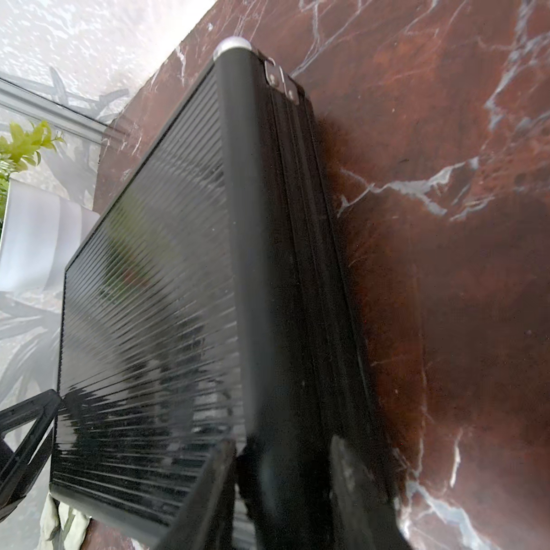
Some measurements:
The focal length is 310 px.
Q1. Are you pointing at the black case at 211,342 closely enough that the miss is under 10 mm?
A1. No.

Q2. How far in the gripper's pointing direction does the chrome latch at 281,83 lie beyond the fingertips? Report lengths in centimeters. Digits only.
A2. 11.3

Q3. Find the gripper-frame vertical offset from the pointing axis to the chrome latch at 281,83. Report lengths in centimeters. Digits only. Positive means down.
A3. -9.9

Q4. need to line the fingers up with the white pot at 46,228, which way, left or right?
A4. left

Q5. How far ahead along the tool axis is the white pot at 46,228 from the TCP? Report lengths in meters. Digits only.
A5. 0.275

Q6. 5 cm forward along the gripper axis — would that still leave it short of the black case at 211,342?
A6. No.

